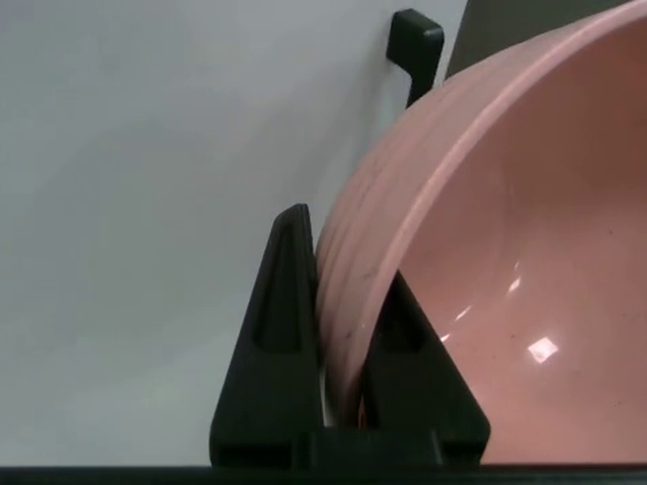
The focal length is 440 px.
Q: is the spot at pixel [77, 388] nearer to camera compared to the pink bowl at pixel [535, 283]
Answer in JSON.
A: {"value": false}
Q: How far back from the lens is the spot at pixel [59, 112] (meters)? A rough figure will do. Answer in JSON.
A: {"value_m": 0.13}
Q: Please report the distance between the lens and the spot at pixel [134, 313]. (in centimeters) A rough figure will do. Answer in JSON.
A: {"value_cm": 21}
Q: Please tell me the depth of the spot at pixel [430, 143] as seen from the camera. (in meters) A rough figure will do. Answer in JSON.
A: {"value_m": 0.09}
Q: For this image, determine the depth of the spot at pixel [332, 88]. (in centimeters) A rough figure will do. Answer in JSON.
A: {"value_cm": 19}
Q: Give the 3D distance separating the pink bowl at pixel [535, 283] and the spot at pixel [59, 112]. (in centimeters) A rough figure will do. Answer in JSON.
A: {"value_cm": 18}
